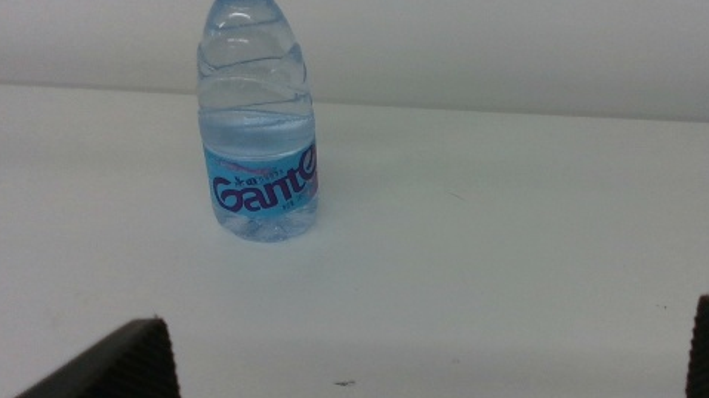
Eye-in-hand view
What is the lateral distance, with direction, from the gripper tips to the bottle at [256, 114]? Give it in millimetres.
90 millimetres left
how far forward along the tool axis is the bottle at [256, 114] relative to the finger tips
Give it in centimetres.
26.0 centimetres
